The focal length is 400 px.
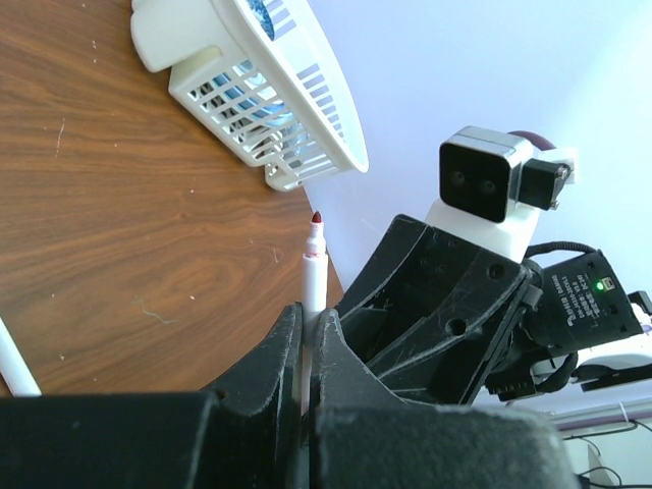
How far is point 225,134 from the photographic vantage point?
0.56 metres

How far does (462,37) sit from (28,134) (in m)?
0.73

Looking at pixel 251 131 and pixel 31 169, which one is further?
pixel 251 131

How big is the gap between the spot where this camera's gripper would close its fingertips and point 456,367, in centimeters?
8.6

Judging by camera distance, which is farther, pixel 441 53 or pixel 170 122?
pixel 441 53

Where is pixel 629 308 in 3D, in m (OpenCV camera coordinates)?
(0.196, 0.040, 0.259)

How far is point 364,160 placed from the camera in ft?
2.25

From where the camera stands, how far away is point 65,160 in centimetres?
34.3

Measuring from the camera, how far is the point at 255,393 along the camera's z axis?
7.1 centimetres

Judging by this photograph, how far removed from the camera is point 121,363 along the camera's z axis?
327 mm

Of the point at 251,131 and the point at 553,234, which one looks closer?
the point at 251,131

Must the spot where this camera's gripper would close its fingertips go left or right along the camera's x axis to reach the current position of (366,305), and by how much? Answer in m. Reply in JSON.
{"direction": "right", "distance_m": 0.025}

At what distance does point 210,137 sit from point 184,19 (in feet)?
0.54

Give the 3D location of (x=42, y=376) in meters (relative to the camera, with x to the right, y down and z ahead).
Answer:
(-0.200, 0.088, 0.270)

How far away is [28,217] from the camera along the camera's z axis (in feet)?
0.98

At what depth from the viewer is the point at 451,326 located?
179 mm

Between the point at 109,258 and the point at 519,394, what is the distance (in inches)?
14.17

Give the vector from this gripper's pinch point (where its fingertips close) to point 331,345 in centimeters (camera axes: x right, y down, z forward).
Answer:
(0.8, 0.0, -4.7)

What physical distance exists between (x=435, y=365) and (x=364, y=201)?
692 millimetres

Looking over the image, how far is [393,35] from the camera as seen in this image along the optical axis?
800 mm

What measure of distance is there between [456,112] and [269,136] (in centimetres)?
41.1

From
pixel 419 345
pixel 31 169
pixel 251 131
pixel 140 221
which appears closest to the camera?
pixel 419 345

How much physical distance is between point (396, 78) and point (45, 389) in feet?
2.53

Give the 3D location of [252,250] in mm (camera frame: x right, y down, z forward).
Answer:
(-115, 3, 571)

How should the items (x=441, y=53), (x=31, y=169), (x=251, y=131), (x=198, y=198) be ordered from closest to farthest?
(x=31, y=169) → (x=198, y=198) → (x=251, y=131) → (x=441, y=53)

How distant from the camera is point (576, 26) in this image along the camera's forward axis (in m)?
0.69

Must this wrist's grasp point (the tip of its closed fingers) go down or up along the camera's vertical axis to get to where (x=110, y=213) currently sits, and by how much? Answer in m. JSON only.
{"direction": "up", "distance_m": 0.056}
